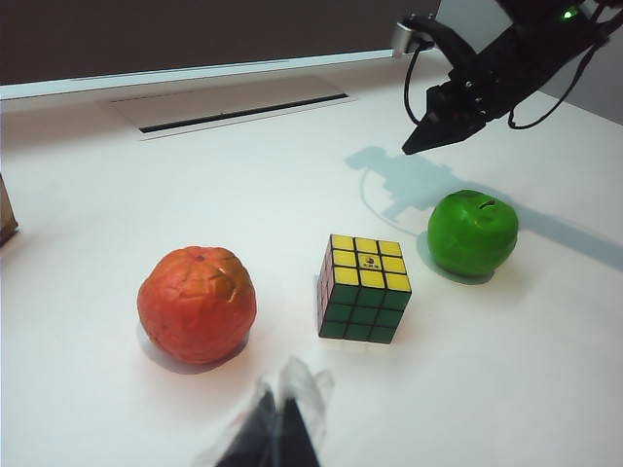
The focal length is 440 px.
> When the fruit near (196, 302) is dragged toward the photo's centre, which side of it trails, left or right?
left
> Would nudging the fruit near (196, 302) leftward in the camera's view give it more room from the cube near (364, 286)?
yes
